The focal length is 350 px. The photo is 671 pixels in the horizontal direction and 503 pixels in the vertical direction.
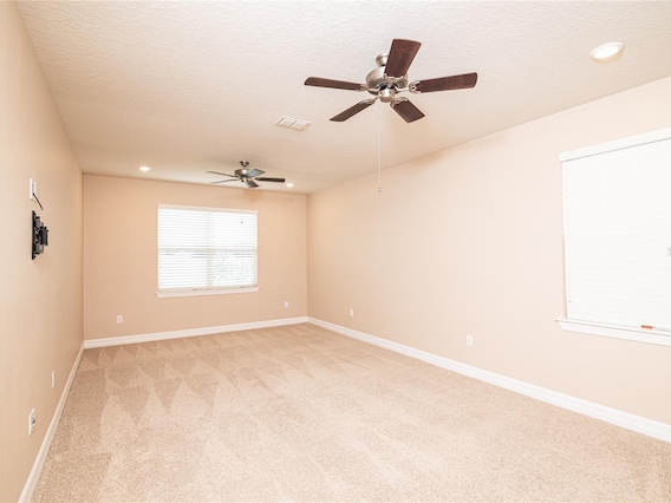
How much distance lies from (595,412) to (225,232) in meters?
5.82

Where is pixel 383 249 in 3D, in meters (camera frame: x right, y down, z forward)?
(0.73, -0.03, 5.39)

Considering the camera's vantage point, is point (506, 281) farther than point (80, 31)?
Yes

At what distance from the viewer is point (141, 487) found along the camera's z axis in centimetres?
212

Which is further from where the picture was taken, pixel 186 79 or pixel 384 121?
pixel 384 121

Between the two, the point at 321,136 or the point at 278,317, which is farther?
the point at 278,317

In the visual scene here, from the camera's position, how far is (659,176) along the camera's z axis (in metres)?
2.69

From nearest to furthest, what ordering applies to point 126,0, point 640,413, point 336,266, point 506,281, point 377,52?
point 126,0
point 377,52
point 640,413
point 506,281
point 336,266

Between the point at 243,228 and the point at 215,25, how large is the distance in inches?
195

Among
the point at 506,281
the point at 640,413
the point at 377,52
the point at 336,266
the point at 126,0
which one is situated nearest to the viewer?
the point at 126,0

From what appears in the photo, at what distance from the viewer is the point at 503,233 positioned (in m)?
3.74

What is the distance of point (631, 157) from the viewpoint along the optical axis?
2.83 m

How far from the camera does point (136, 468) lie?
7.58 ft

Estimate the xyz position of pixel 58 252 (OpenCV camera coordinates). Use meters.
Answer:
(-2.46, 0.01, 3.13)

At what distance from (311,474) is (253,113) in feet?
9.60

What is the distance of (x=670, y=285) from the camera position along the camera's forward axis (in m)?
2.64

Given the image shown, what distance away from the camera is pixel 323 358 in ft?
15.7

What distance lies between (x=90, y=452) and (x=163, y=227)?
416 centimetres

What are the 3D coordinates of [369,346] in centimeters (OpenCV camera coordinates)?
(51, 145, 540)

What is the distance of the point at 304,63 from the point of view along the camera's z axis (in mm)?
2398

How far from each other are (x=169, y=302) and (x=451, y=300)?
4.59 m

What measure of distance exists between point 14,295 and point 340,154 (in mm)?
3551

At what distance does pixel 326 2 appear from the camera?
1840mm
